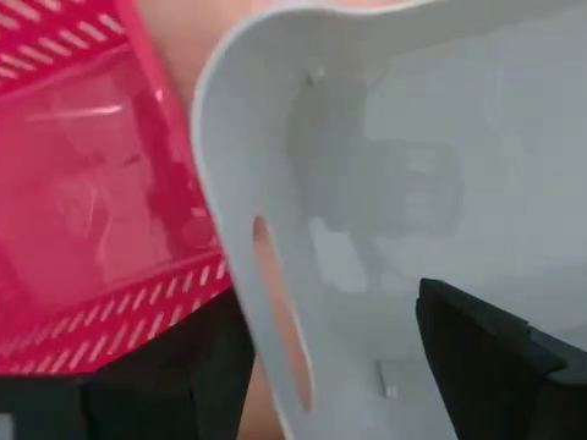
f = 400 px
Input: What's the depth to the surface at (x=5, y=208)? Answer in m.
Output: Approximately 0.17 meters.
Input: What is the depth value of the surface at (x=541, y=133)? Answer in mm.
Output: Its depth is about 145 millimeters.
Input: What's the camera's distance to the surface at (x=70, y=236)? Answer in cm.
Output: The depth is 17 centimeters.
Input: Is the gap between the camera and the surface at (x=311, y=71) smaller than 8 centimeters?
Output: no
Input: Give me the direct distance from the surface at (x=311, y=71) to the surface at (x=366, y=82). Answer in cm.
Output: ~2 centimeters
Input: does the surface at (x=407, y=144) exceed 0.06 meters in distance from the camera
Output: yes
